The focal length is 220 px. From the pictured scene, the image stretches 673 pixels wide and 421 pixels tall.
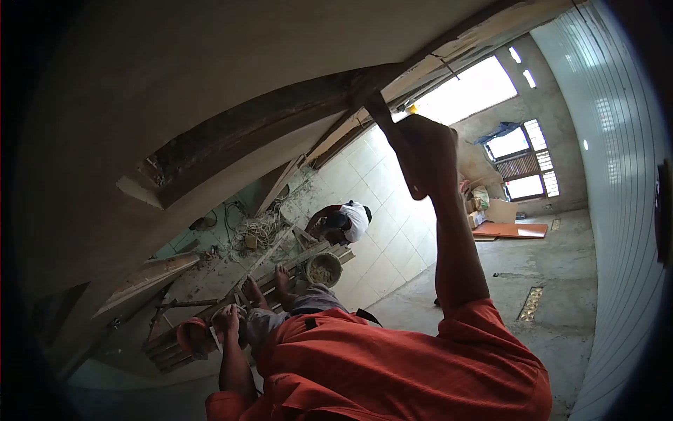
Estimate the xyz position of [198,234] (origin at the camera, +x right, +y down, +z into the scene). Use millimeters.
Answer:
(-1539, 223, 1927)

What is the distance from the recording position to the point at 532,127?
6.592 ft

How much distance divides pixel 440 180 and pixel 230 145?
279 millimetres

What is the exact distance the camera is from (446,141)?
0.241 m

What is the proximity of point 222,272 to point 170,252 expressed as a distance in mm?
619

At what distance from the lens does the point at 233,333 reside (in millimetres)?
510

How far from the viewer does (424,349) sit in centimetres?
22.8

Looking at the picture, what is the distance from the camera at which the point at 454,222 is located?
0.273 meters

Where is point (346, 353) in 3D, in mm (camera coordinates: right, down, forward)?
(6, 199, 261)

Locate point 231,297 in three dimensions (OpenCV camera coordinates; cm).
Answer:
(-65.9, 49.5, 109.4)

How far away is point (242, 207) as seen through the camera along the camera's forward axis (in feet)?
6.744

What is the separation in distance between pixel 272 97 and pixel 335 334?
395mm

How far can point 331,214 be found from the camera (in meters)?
2.151

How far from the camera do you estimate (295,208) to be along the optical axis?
242.8 centimetres

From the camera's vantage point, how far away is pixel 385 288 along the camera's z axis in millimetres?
2841
